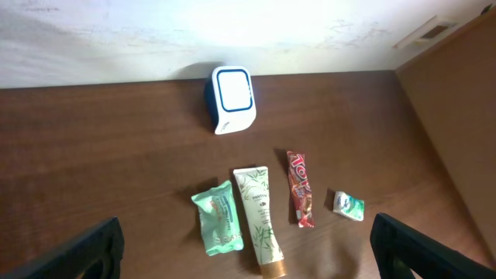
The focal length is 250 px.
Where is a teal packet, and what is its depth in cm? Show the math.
Location: (214, 201)
Opposite edges: (210, 188), (224, 252)
Span in pixels = sqrt((224 - 210)^2 + (252 - 188)^2) = 66 px
Physical span ≈ 11.4 cm
Distance from the camera = focal length * physical span / span in pixels = 250 * 11.4 / 66 = 43.2 cm
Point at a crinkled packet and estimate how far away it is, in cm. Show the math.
Location: (297, 171)
Opposite edges: (293, 152), (307, 226)
Span in pixels = sqrt((307 - 293)^2 + (226 - 152)^2) = 75 px
Physical span ≈ 16.6 cm
Distance from the camera = focal length * physical span / span in pixels = 250 * 16.6 / 75 = 55.3 cm
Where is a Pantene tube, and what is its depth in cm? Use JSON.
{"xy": [252, 177], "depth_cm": 52.6}
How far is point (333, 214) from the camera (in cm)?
61.1
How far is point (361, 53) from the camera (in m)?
0.756
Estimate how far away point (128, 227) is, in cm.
41.5
